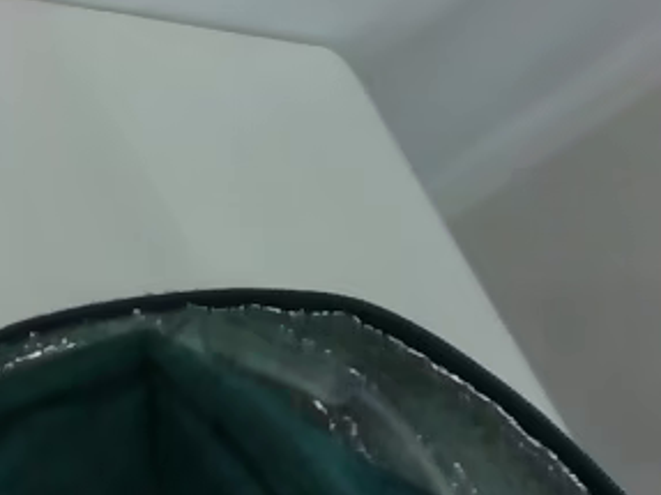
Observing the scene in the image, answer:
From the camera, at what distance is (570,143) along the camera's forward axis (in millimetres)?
1563

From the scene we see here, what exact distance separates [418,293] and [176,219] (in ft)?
0.709

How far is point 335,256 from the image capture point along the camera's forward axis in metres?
0.732

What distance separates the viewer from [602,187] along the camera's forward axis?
5.172ft

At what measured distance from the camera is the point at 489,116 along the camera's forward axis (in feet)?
4.130

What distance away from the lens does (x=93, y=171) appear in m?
0.581

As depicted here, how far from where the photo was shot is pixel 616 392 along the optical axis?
63.33 inches

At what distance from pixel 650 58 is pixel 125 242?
3.006 ft

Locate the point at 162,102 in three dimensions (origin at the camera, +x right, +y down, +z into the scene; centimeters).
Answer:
(-7.9, -6.9, 66.0)

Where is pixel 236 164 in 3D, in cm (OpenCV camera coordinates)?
(-4.6, -4.1, 69.1)

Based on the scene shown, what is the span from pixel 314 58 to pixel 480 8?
0.533 ft

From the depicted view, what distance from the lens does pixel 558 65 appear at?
1.218 m

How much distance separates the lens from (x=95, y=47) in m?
0.634

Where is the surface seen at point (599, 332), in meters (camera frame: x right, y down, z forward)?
(0.299, 0.096, 1.604)

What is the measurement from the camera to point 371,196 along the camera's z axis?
2.664 ft

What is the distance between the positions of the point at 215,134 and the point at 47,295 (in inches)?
7.73
